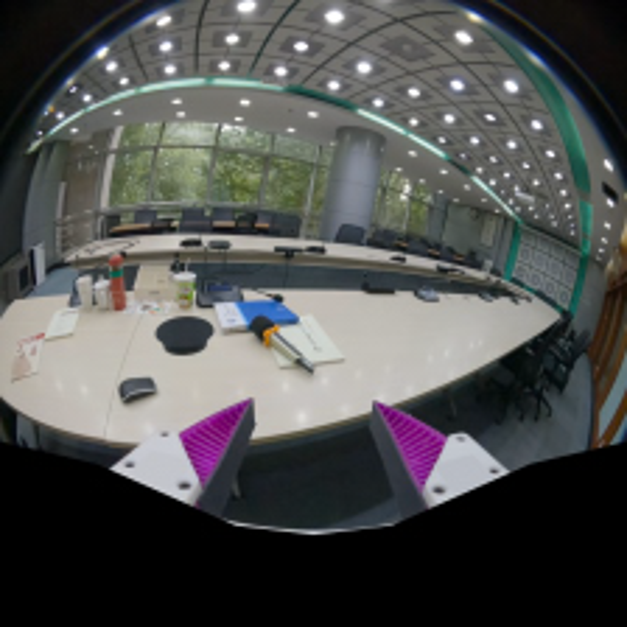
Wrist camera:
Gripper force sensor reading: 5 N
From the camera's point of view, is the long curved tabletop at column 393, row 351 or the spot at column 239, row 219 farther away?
spot at column 239, row 219
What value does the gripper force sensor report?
5 N
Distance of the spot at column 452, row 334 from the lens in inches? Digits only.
43.8
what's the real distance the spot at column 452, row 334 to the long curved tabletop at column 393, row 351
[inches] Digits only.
18.8
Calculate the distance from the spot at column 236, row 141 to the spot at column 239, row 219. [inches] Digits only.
123.6
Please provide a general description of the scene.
The photo shows a large conference room with long, pale tables, viewed through a wide-angle lens with two gripper fingers at the lower edge. Various items, including papers, containers and a microphone-like object, rest on the nearest table. Large windows with greenery outside and a round column are visible in the background, beneath a ceiling with many lights.
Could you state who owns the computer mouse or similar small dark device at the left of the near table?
I cannot tell from the photo who owns it.
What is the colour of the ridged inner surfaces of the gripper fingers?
The ridged inner surfaces are magenta-purple.
